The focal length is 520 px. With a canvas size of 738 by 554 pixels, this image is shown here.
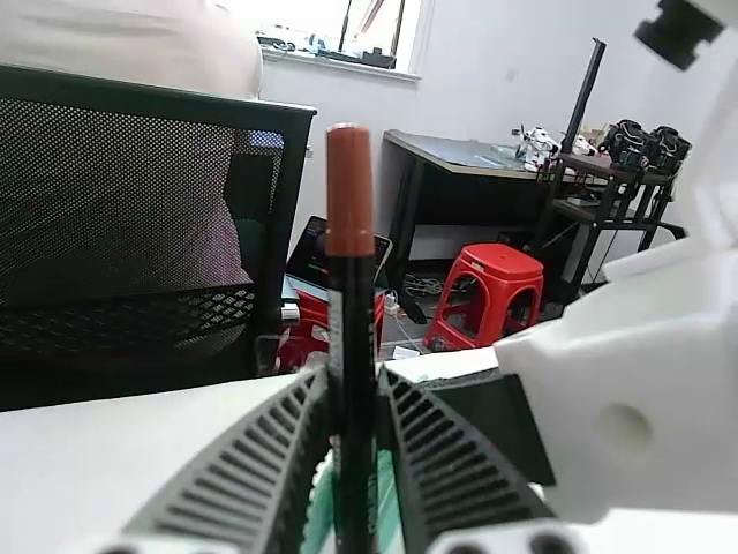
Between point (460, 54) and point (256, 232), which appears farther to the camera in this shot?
point (460, 54)

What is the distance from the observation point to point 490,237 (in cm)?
284.6

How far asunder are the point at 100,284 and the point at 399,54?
6.903ft

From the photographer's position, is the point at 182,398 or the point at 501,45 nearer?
the point at 182,398

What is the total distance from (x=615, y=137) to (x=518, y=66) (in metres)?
0.683

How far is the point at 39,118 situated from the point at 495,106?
2.471m

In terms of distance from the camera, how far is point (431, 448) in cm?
9.8

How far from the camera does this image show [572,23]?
8.849ft

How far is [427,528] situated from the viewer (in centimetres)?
8.2

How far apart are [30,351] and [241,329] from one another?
0.845 feet

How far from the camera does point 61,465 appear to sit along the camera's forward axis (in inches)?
15.01

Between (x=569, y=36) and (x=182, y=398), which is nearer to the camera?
(x=182, y=398)

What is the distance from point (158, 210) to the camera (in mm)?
635

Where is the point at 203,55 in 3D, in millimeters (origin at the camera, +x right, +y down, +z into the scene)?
(-216, -289, 683)

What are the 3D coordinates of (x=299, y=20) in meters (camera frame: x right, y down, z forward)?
(-0.290, -1.068, 2.173)

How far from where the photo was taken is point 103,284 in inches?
25.77

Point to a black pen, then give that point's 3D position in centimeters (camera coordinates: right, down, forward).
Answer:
(349,287), at (-0.4, 0.2, 11.6)

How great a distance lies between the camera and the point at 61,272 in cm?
62.3
